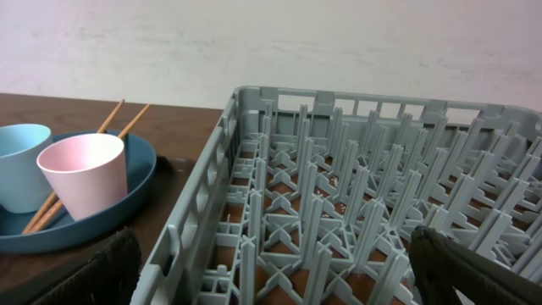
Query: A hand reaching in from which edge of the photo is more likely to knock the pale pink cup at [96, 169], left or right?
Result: left
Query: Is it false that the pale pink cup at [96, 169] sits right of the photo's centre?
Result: yes
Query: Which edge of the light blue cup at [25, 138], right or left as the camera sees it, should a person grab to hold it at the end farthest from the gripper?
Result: left
